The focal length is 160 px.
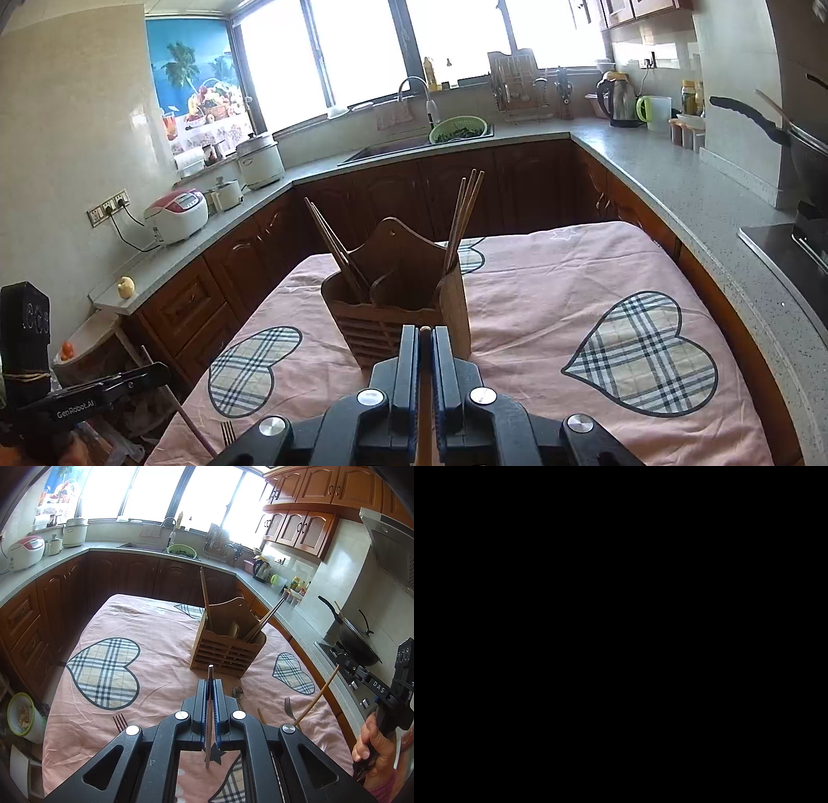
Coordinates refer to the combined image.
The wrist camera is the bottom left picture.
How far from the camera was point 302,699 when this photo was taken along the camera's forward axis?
0.422m

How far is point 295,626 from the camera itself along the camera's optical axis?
0.775 metres

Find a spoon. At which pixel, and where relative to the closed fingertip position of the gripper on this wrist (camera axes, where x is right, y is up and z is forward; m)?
(238, 691), offset (0.072, -0.082, 0.239)

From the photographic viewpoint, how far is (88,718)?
20.4 centimetres

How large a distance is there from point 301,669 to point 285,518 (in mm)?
1495

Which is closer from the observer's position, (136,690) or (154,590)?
(136,690)

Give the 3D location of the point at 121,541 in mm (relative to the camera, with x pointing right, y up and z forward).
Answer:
(-995, 1163, 1352)

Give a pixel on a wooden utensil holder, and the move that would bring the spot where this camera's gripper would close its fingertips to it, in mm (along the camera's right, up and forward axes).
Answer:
[228,647], offset (45, 25, 231)

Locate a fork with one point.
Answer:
(289, 707)

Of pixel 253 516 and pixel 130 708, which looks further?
pixel 253 516

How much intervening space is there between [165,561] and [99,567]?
0.635 m

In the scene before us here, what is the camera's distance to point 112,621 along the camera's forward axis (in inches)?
16.88

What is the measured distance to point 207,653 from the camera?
0.372m

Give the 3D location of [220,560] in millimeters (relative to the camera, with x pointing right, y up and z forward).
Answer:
(140, 956, 1681)

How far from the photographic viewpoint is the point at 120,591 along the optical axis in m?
1.293

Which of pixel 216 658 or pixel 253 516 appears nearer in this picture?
pixel 216 658

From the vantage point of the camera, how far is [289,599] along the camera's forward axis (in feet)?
3.938

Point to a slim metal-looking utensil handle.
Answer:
(208, 725)

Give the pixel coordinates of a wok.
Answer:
(357,645)

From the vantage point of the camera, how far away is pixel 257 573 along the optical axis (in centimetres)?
153.9

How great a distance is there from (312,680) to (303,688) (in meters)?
0.091

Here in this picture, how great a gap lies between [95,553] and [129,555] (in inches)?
13.29
